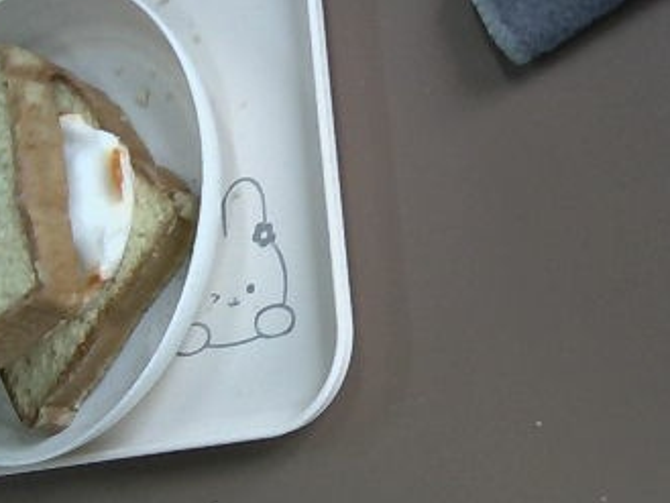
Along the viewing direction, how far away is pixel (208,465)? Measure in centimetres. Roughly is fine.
36
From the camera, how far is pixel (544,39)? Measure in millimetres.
294
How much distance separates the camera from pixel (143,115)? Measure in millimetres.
407
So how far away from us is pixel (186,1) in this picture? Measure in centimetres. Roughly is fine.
40
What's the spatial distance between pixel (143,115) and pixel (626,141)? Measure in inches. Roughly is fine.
8
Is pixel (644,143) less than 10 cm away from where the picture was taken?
no
